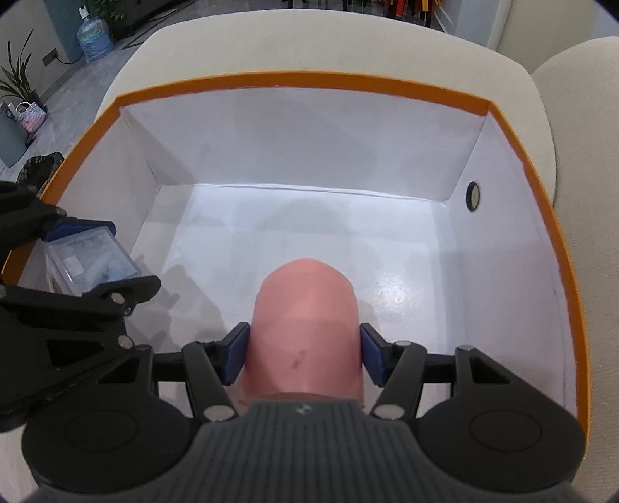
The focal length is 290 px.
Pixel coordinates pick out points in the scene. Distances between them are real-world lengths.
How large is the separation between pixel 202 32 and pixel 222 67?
0.107 metres

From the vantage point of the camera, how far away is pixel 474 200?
0.603 ft

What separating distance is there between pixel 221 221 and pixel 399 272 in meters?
0.147

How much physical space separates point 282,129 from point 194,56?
19.7 cm

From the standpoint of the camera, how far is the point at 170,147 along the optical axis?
211 millimetres

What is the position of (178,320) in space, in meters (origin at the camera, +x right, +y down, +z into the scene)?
(-0.091, 0.041, 0.189)

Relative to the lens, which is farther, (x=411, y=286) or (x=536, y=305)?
(x=411, y=286)

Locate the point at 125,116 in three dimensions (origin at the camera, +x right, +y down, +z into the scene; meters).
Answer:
(-0.147, -0.118, 0.179)

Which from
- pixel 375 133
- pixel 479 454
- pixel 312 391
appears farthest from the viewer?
pixel 375 133

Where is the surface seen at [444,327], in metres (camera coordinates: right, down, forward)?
(0.096, 0.046, 0.184)

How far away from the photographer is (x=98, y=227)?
0.129m

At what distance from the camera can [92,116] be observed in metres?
1.021

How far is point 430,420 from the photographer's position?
52 mm

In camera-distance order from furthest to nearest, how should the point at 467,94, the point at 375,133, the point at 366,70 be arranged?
the point at 366,70
the point at 375,133
the point at 467,94

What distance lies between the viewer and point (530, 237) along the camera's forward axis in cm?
11.7

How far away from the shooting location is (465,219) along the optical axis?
0.198 metres

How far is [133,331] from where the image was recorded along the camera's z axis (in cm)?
18.8

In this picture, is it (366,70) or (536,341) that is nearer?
(536,341)

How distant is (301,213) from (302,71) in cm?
11.2

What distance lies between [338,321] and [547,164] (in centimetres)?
28.9

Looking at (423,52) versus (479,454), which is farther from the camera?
(423,52)

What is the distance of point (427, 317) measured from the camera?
18.9 centimetres

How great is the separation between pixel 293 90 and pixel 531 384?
0.703ft
